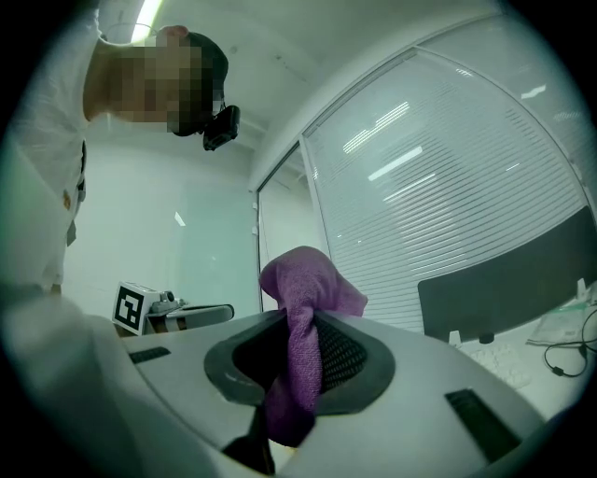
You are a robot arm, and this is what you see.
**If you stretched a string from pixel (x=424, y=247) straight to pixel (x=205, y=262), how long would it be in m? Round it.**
I get 1.56 m.

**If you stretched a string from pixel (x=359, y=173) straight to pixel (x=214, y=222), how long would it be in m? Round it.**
I get 1.40 m.

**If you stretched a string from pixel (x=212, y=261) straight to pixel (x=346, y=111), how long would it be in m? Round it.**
I get 1.69 m.

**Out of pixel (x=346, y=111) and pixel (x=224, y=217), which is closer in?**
Pixel (x=346, y=111) is closer to the camera.

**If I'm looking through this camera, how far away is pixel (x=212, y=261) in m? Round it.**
Its depth is about 1.21 m.

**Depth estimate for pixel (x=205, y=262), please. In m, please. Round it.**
I'd estimate 1.18 m.

